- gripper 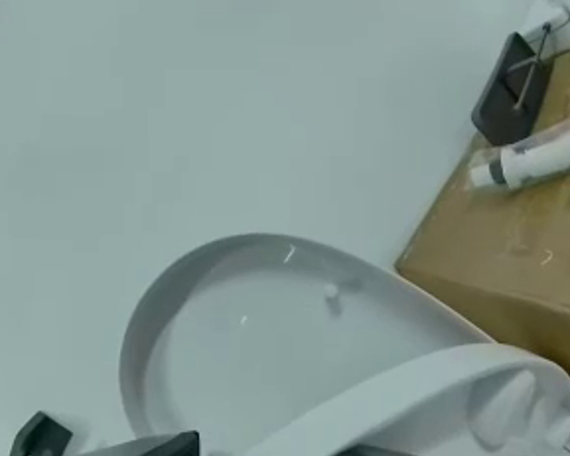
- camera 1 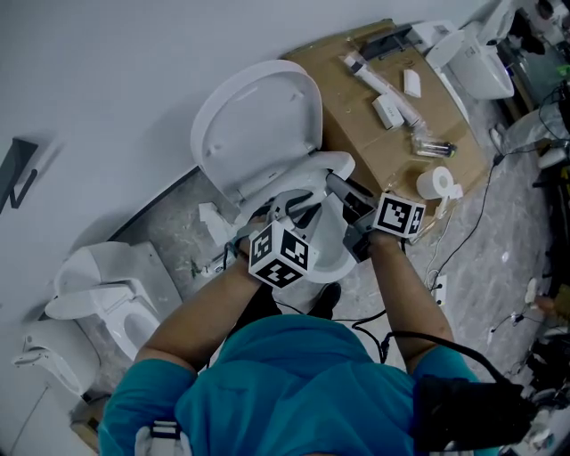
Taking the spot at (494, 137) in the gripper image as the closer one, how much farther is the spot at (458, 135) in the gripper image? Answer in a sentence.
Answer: The gap is 13.5 centimeters.
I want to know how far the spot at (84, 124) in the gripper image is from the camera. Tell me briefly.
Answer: Somewhere near 50.5 centimeters.
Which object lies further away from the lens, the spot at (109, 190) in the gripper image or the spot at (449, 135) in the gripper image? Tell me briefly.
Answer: Probably the spot at (449, 135) in the gripper image.
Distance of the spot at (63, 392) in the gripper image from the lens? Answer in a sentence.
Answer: It's roughly 47.7 centimeters from the lens.
